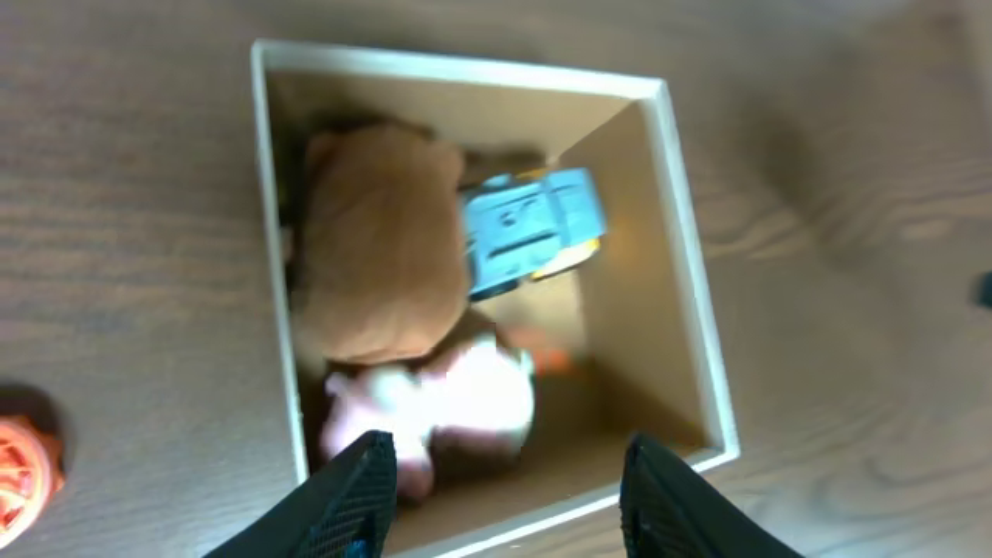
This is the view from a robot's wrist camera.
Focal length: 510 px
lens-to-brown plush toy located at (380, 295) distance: 19.6 cm
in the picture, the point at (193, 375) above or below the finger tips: above
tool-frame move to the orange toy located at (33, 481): left 17.7 cm; down 8.1 cm; forward 6.6 cm
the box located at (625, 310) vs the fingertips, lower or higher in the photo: higher
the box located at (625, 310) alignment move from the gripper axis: right 7.1 cm; down 6.8 cm
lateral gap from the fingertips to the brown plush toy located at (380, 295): left 4.6 cm
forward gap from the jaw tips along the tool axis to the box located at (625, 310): 17.6 cm
